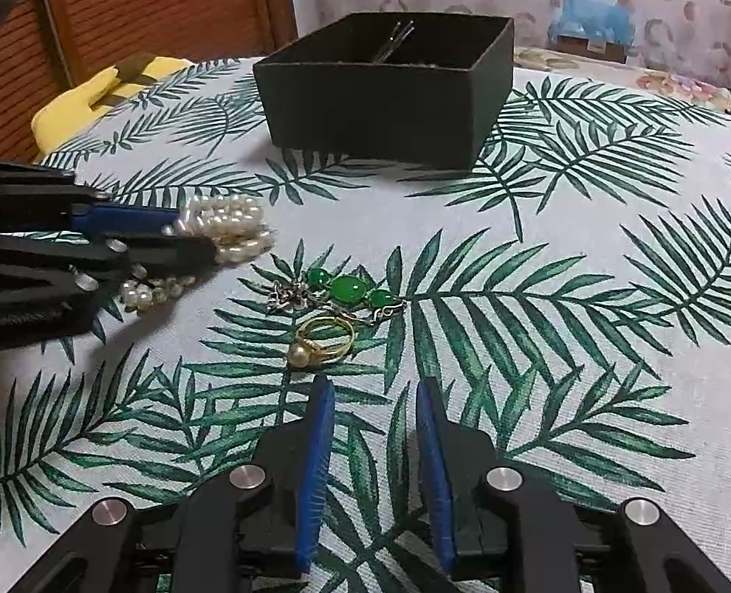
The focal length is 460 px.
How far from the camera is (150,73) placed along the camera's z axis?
0.67 metres

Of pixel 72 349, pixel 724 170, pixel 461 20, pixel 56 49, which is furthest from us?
pixel 56 49

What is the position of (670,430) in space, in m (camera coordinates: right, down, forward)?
(0.096, 0.044, 0.116)

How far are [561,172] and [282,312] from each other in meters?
0.16

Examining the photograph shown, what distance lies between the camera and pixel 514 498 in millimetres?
72

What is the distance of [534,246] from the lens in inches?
7.12

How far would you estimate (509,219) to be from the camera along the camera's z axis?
0.641ft

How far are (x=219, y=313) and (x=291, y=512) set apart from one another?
117 mm

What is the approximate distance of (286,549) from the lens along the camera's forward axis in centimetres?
6.6

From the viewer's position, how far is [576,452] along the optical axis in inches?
4.70

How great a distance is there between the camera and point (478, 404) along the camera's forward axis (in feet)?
0.45

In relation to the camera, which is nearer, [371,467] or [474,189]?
[371,467]

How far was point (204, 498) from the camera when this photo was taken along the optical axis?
0.07 metres

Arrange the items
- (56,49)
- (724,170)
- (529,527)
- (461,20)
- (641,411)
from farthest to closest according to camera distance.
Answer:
1. (56,49)
2. (461,20)
3. (724,170)
4. (641,411)
5. (529,527)

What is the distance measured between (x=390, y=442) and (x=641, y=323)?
101 mm

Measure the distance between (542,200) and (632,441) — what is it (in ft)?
0.41

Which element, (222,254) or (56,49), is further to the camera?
(56,49)

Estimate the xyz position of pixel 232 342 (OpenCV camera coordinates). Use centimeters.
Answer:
(-5.0, 1.8, 16.6)

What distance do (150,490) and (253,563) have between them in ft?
0.26

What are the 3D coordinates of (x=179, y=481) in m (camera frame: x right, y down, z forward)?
(-0.059, 0.059, 0.128)

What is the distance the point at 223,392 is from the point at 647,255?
0.18 meters

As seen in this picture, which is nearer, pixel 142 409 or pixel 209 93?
pixel 142 409

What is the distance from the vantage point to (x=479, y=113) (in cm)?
21.0
